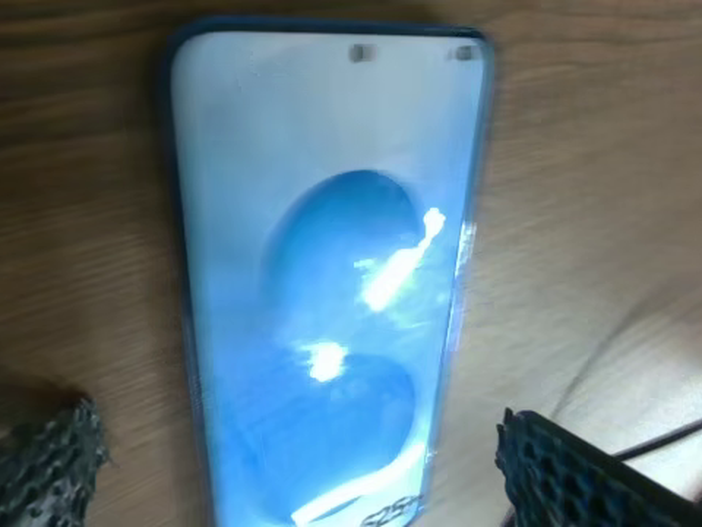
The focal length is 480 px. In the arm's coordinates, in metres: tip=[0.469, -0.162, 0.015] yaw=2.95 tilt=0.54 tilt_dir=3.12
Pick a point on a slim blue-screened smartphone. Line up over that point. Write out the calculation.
Slim blue-screened smartphone: pixel (328, 110)
Going straight down, the gripper lands at: (264, 386)
Gap right in the image ≈ 0.013 m
Gap up in the image ≈ 0.060 m
Image right, in the arm's axes = (cos(yaw), sin(yaw)) = (cos(2.95), sin(2.95)) = (-0.982, 0.190)
Image up, in the arm's axes = (-sin(yaw), cos(yaw)) = (-0.190, -0.982)
Move = gap right × image right + gap up × image up = 0.013 × (-0.982, 0.190) + 0.060 × (-0.190, -0.982) = (-0.024, -0.056) m
Target = tip + move = (0.469, -0.162) + (-0.024, -0.056) = (0.445, -0.218) m
Length of the move = √((-0.024)² + (-0.056)²) = 0.061 m
Lined up before the move (within 0.02 m)? 0.061 ≥ 0.02, so no
